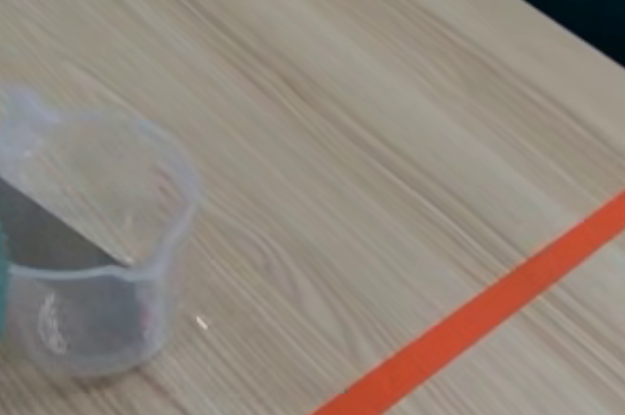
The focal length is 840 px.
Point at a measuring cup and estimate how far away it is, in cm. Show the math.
Pixel: (105, 170)
Edges: (69, 113), (131, 366)
Span in pixels = √((131 − 69)² + (366 − 113)²) = 260 px
Real span ≈ 11.1 cm
Distance from the camera = focal length × real span ÷ span in pixels = 840 × 11.1 ÷ 260 = 35.9 cm
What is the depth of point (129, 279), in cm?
30.6
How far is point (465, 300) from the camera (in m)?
0.44
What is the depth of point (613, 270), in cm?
47.2
